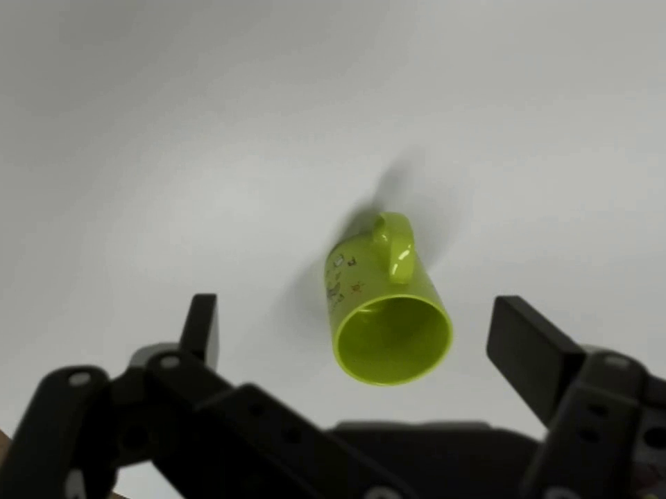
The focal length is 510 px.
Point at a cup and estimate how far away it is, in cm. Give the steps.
Position in the image: (389, 319)
Edges: (350, 237), (410, 380)
Size in the image = sqrt((410 - 350)^2 + (380 - 237)^2) = 155 px
True size: about 12.1 cm
Distance from the camera = focal length * true size / size in the image = 510 * 12.1 / 155 = 39.8 cm
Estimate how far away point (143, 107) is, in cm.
37.7
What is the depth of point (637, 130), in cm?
37.9
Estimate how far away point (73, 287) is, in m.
0.458
